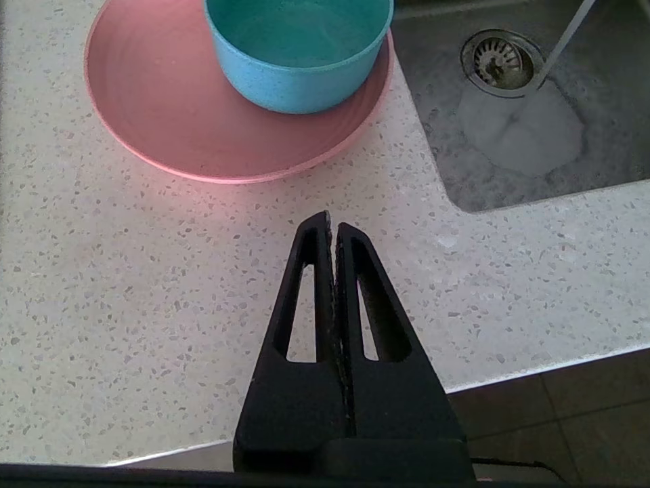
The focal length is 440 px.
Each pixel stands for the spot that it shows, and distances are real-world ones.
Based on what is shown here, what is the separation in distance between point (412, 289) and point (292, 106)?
13.6cm

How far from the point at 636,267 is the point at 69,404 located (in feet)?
1.139

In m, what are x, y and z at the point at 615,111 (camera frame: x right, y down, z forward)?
(0.205, -0.094, 0.328)

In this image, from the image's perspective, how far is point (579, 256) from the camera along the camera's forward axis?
28.6 centimetres

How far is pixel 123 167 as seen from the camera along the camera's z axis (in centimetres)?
28.5

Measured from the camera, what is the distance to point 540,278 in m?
0.278

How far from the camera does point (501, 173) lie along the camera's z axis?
30.4 centimetres

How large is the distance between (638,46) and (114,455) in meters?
0.455

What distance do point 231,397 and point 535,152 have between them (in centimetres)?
25.5

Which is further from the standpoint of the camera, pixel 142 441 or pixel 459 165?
pixel 459 165

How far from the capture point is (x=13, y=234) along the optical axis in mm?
264

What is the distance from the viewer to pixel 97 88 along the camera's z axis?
26.5cm

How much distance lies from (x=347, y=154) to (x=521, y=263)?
0.425 ft

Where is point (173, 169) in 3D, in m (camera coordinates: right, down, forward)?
(-0.087, -0.043, 0.250)

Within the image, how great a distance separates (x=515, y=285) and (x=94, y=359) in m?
0.253

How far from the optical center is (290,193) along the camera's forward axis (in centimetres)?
28.6

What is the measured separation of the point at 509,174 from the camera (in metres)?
0.304

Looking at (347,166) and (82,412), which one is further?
(347,166)

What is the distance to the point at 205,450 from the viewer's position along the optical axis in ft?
0.753

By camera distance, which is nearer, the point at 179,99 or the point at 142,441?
the point at 142,441

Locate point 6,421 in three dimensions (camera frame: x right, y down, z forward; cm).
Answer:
(-17.5, 9.8, 22.6)
